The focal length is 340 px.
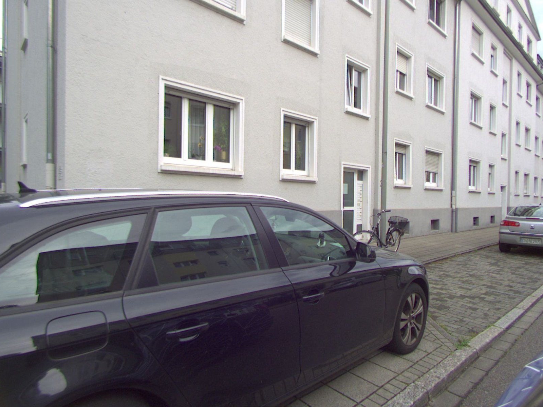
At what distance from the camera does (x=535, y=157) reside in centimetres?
2476

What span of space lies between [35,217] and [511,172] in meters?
24.9

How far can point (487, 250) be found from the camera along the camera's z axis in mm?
10065

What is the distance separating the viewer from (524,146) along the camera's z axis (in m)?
22.4

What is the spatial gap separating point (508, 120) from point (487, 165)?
5436 mm

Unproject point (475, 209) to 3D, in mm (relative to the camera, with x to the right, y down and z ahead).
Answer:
(9589, 272, 16017)

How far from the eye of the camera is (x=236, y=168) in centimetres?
707

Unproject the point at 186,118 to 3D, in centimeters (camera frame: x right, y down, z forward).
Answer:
(-162, -155, 637)

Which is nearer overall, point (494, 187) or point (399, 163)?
point (399, 163)

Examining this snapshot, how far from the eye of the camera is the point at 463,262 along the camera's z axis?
815 centimetres

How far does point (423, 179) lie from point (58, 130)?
38.9 ft

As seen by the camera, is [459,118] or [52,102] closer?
[52,102]

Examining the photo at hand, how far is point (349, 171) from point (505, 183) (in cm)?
1489

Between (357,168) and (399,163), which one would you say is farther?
(399,163)

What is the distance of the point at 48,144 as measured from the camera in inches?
202

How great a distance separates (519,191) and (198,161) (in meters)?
22.6

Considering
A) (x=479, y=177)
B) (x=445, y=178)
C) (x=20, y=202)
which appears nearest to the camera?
(x=20, y=202)

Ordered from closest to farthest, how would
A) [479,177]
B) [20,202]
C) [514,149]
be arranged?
1. [20,202]
2. [479,177]
3. [514,149]

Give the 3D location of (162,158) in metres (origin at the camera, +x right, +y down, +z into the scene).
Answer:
(-1.97, -0.78, 6.00)

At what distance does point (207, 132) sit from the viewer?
21.9 feet

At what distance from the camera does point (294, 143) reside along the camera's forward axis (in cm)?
833

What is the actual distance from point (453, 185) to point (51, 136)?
1489cm

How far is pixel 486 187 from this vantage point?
17.3 m
